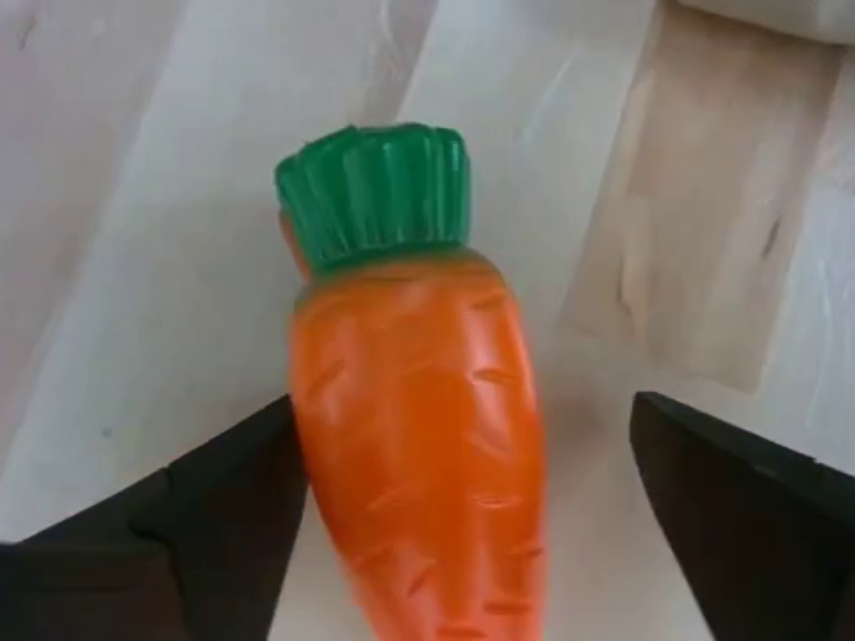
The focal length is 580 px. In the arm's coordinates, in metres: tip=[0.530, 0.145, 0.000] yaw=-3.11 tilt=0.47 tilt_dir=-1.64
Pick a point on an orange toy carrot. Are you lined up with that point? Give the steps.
Orange toy carrot: pixel (410, 428)
Going straight down, the gripper lands at: (489, 418)
Error right in the picture ≈ -0.015 m
Error up in the picture ≈ 0.001 m
Picture right, in the arm's axes = (cos(yaw), sin(yaw)) = (cos(-3.11), sin(-3.11)) = (-1.000, -0.032)
Picture up, in the arm's axes = (-sin(yaw), cos(yaw)) = (0.032, -1.000)
Move = error right * picture right + error up * picture up = -0.015 * (-1.000, -0.032) + 0.001 * (0.032, -1.000) = (0.015, -0.001) m
New position = tip + move = (0.530, 0.145) + (0.015, -0.001) = (0.545, 0.144) m
Distance to move = sqrt(0.015^2 + (-0.001)^2) = 0.015 m
Lined up (within 0.02 m)? 0.015 < 0.02, so yes
